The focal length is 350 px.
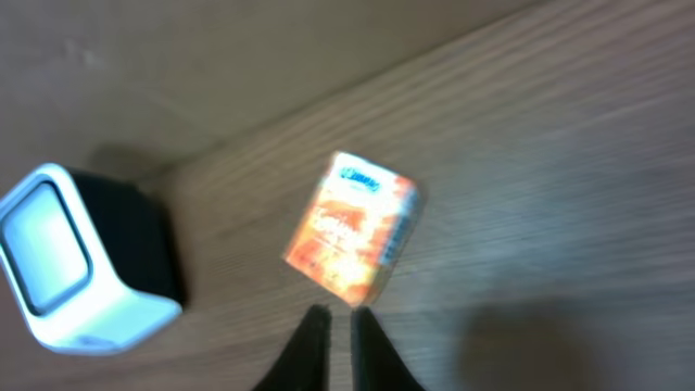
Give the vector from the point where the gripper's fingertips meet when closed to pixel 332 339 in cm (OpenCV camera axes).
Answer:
(-0.7, 5.2, 11.6)

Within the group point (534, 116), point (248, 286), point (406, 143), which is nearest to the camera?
point (534, 116)

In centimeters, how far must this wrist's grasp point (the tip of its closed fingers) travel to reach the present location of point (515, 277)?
12.0

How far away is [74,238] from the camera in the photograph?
0.769 feet

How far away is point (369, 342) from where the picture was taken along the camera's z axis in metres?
0.070

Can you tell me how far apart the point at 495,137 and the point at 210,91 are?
0.610 feet

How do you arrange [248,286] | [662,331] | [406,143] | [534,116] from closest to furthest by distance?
[662,331] < [534,116] < [406,143] < [248,286]

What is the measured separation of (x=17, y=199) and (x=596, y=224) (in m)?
0.361

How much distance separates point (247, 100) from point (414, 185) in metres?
0.134

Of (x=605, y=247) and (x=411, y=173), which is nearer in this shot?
(x=605, y=247)

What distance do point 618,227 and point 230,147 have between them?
0.870 feet

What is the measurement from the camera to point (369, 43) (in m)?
0.218

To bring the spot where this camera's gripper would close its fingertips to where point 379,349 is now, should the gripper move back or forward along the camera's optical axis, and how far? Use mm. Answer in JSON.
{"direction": "back", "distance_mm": 27}

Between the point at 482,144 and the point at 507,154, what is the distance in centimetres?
1.5

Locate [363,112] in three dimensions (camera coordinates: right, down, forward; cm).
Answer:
(1.3, -5.7, 24.4)

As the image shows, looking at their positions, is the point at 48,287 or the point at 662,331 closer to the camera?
the point at 662,331

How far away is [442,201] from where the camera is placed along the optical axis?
0.204m

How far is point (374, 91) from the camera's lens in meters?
0.245

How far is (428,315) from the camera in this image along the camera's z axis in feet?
0.626

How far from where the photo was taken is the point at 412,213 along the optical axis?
0.679 ft

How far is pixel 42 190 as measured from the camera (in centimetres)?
24.2

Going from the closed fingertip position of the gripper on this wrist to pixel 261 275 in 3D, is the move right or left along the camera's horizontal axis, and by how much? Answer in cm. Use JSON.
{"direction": "left", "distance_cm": 5.8}

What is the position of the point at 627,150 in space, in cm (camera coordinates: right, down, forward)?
(13.8, -2.1, 17.1)

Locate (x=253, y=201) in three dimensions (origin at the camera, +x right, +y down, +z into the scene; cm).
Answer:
(-6.9, 0.6, 26.7)

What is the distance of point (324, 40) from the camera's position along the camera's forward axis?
21.1 centimetres

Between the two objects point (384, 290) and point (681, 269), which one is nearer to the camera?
point (681, 269)

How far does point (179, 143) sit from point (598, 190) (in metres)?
0.292
